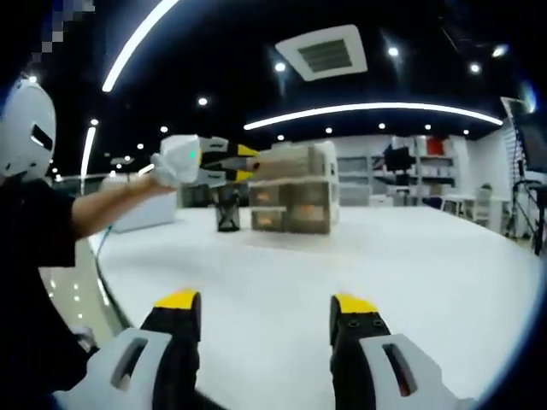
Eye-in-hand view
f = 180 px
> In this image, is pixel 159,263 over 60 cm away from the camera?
no
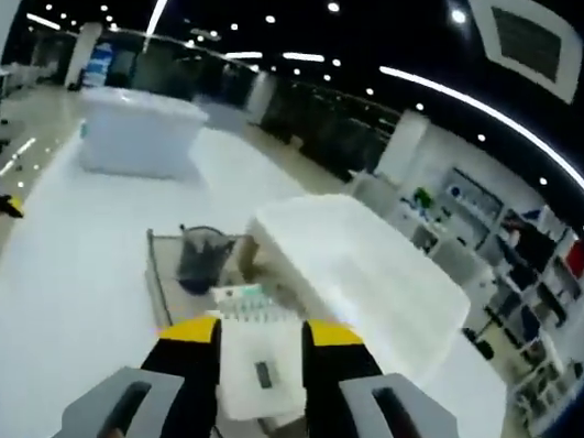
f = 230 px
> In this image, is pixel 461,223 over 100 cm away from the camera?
yes
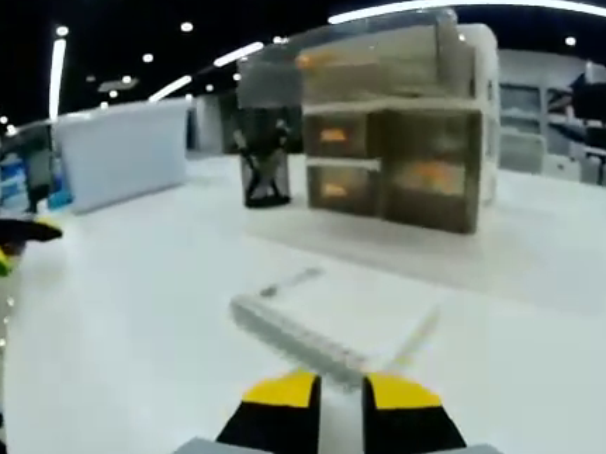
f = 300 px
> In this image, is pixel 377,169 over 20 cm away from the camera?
yes
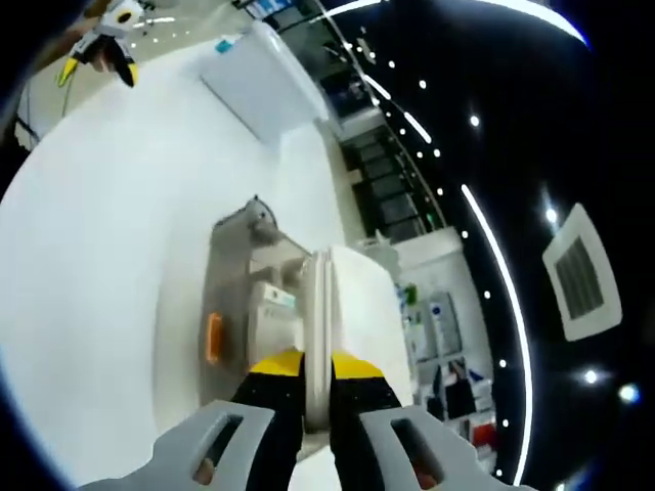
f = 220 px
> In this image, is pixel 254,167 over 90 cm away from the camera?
no
